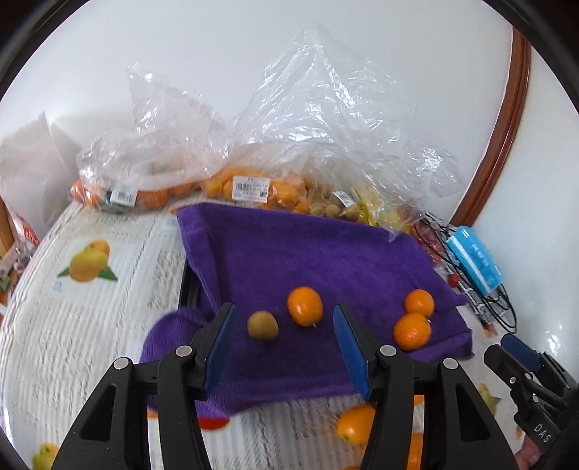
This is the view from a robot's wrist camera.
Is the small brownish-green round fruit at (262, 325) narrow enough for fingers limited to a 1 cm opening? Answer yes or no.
no
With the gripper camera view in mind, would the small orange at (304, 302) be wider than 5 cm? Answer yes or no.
no
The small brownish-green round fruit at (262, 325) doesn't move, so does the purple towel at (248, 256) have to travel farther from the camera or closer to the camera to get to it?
closer
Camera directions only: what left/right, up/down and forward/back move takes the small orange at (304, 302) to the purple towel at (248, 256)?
left: 5.9 cm; up: 3.9 cm; forward: 5.9 cm
